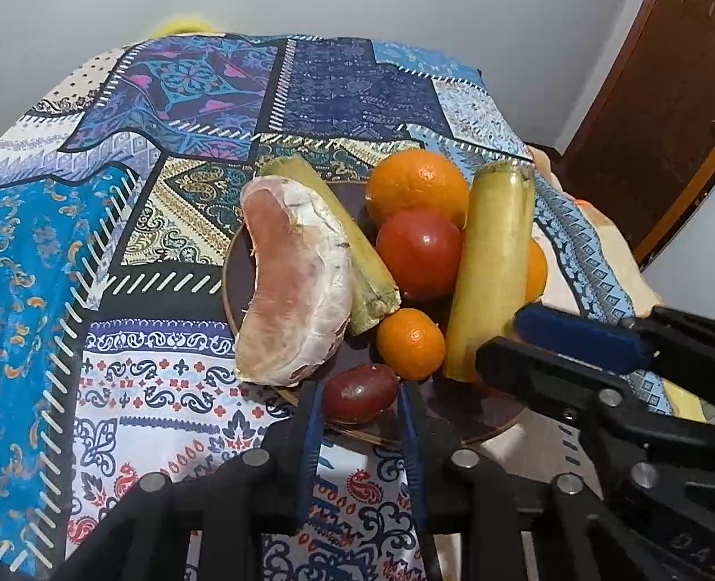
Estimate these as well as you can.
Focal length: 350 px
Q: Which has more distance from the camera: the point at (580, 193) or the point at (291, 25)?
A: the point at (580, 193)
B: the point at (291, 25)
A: A
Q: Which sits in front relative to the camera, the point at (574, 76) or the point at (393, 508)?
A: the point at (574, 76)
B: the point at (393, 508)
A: B
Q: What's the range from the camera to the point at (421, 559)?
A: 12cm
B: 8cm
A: A
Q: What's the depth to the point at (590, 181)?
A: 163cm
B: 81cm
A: A
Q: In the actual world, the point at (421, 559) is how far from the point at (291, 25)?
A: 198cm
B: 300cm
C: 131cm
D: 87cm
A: C
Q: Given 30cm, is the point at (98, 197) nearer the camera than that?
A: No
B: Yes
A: B
